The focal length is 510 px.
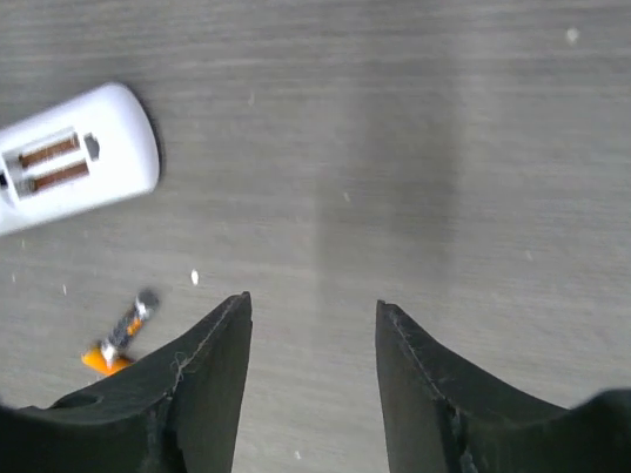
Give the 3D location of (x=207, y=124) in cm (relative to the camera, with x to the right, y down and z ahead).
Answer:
(-4.4, -4.6, 21.0)

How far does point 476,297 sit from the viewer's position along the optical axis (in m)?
0.190

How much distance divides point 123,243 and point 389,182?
0.130m

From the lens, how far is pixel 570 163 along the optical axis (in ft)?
0.552

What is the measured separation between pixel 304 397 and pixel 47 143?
0.518 feet

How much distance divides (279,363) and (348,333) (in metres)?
0.038

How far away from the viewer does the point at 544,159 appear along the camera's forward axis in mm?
171

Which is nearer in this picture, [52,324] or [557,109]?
[557,109]

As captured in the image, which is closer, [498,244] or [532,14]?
[532,14]

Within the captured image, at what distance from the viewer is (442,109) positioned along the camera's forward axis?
7.01 inches

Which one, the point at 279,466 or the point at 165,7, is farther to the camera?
the point at 279,466

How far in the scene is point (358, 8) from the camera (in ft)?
0.589

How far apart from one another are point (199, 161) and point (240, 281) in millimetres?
54

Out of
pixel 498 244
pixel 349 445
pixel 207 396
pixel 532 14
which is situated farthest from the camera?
pixel 349 445

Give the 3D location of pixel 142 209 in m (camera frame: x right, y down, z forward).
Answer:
(-0.078, -0.012, 0.232)

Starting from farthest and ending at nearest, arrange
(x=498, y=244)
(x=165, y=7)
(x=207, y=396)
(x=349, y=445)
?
(x=349, y=445) > (x=165, y=7) > (x=498, y=244) > (x=207, y=396)

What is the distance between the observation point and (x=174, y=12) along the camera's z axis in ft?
0.668

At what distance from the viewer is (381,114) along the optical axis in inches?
7.30

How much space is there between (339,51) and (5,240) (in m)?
0.202

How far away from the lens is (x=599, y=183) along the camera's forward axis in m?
0.167

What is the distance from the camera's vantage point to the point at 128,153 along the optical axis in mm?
202

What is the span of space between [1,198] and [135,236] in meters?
0.063

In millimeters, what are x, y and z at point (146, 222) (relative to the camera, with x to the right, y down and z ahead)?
(-77, -6, 233)
